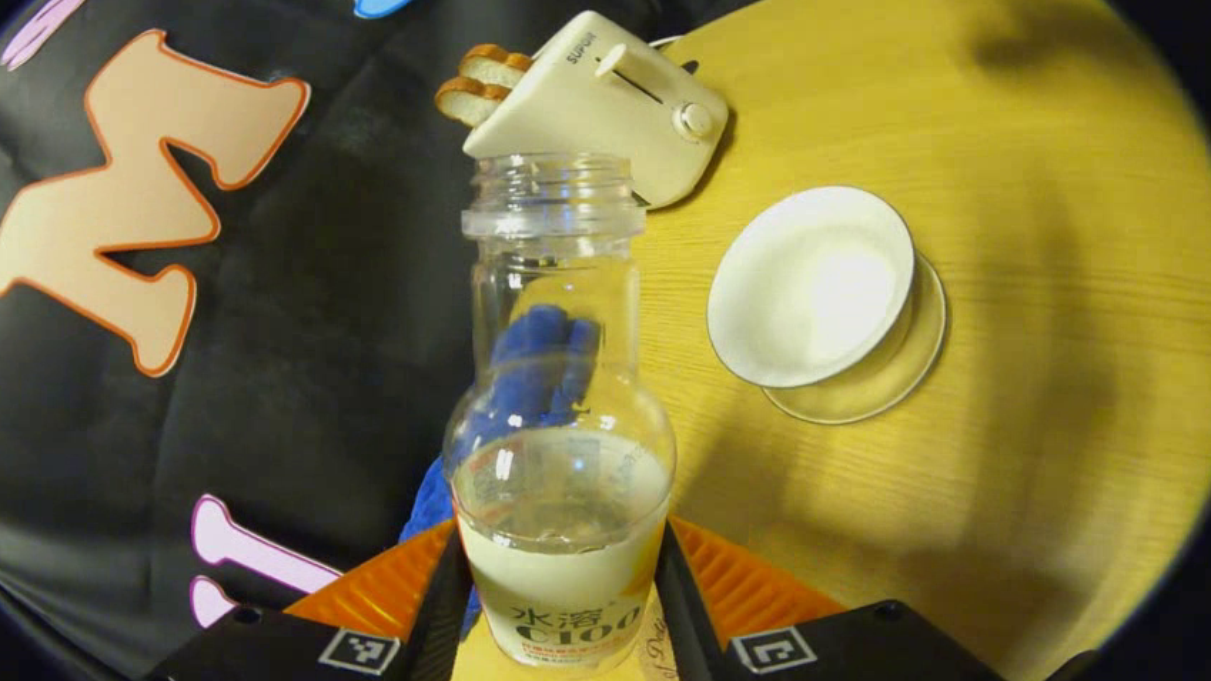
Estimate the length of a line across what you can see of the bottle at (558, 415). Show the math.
Physical span ≈ 5.0 cm
Edge pixels: (454, 415), (666, 415)
Span in the image = 666 − 454 = 212 px
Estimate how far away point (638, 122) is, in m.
0.289
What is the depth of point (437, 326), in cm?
50.2
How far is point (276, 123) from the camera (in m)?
0.356
